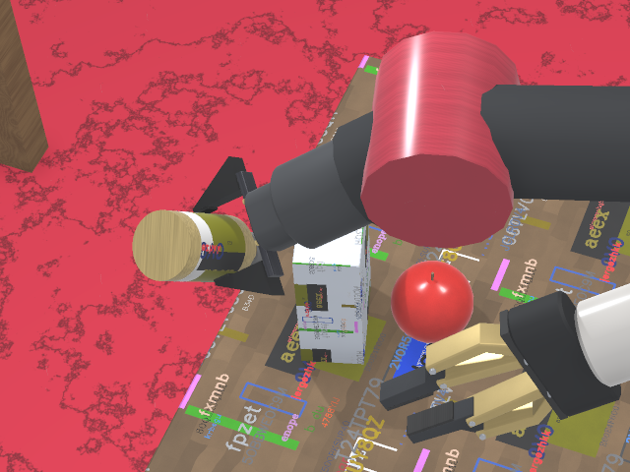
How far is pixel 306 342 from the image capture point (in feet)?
5.284

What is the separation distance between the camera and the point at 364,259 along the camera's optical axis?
157.0 cm

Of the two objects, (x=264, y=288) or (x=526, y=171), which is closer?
(x=526, y=171)

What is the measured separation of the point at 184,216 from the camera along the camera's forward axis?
1309mm

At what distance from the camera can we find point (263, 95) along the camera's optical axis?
2.941 meters

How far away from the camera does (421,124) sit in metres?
1.202

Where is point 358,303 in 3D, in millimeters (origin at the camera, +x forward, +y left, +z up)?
(1551, -40, -61)

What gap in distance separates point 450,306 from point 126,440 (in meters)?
1.056

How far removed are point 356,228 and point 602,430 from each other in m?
0.410

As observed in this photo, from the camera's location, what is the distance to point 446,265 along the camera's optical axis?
1.618m

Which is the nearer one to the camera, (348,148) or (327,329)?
(348,148)

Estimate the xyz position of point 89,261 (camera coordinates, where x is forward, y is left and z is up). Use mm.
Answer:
(2742, 364, -40)

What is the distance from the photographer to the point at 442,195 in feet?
3.997

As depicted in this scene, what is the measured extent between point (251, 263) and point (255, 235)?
0.296 ft

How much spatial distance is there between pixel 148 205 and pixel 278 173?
1.524 metres

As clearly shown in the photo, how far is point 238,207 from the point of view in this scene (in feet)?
9.166

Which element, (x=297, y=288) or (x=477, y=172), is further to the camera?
(x=297, y=288)
